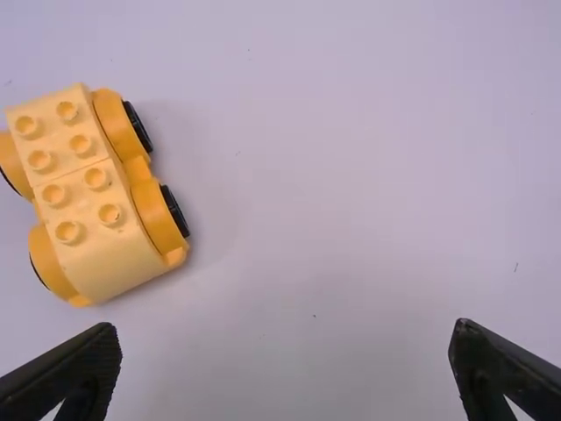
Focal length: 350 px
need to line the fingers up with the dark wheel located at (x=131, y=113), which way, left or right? left
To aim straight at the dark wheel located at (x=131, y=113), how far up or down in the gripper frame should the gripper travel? up: 46 mm
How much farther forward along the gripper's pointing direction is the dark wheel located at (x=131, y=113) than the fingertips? 91 mm
